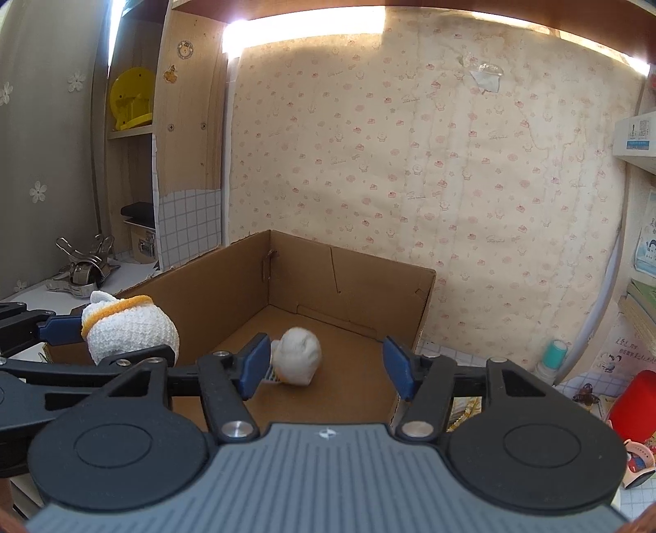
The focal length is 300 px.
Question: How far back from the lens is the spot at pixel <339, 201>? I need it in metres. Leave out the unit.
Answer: 0.41

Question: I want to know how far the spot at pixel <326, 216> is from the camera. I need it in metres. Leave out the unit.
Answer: 0.42

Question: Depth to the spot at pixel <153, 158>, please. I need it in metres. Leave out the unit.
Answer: 0.37

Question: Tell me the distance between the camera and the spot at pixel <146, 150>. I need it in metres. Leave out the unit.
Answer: 0.53

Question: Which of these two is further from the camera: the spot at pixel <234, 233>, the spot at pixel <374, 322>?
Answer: spot at pixel <234, 233>

